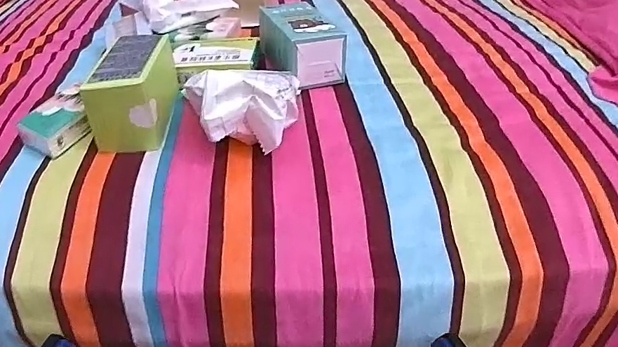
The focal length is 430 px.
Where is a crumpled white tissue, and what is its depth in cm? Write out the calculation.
Position in the image: (245, 106)
Endpoints: (196, 110), (299, 113)
Span in pixels = √((299 - 196)² + (113 - 110)²) = 103 px
Physical span ≈ 6.6 cm
Depth = focal length · physical span / span in pixels = 430 · 6.6 / 103 = 27.6 cm
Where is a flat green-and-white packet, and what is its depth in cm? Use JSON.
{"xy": [54, 130], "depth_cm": 29.4}
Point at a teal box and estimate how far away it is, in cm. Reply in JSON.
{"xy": [305, 46], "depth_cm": 30.8}
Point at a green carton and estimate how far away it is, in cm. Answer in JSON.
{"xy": [128, 102], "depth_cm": 26.9}
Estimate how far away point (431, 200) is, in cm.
24.9
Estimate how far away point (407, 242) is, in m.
0.235
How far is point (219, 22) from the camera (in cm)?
40.1
